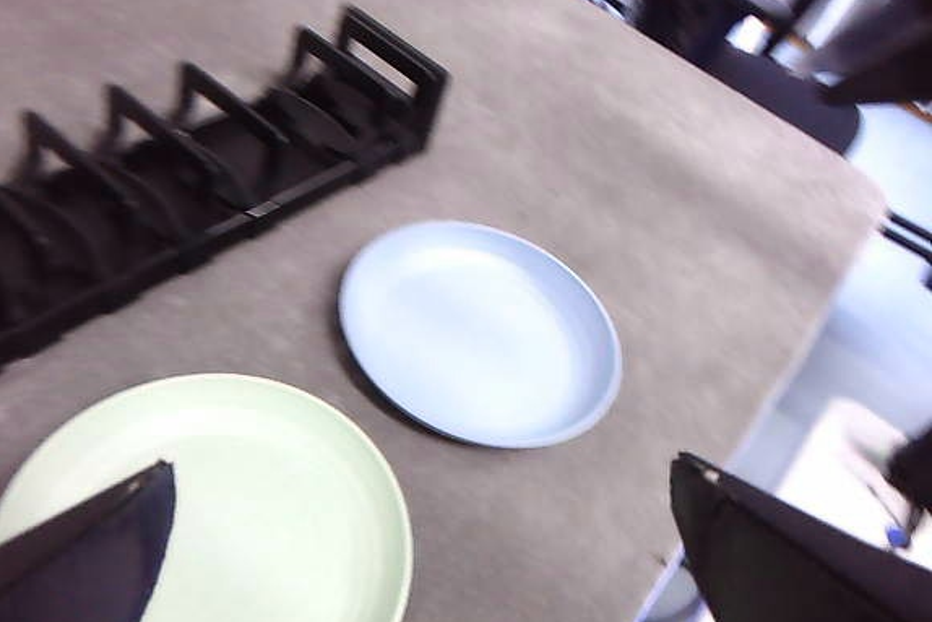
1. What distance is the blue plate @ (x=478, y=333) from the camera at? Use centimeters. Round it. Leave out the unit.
53
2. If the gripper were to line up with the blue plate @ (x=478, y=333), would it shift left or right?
right
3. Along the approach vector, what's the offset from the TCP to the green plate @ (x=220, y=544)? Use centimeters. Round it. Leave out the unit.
22
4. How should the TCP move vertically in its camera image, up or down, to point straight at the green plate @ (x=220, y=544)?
down
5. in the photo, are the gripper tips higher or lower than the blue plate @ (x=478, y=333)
lower
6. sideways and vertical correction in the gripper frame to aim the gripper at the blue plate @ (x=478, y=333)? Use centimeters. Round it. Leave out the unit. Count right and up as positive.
4, -12
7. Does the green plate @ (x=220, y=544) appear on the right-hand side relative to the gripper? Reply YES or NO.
NO
